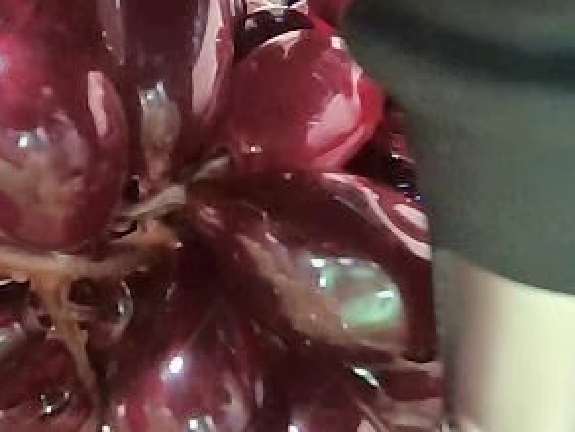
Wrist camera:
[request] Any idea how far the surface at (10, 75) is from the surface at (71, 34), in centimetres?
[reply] Roughly 1.0 centimetres.
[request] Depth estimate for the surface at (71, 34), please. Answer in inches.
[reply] Roughly 2.8 inches.
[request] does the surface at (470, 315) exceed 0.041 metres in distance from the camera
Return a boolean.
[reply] True
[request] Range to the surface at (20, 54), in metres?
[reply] Roughly 0.065 metres.
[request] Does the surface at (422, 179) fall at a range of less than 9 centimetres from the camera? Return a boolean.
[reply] True
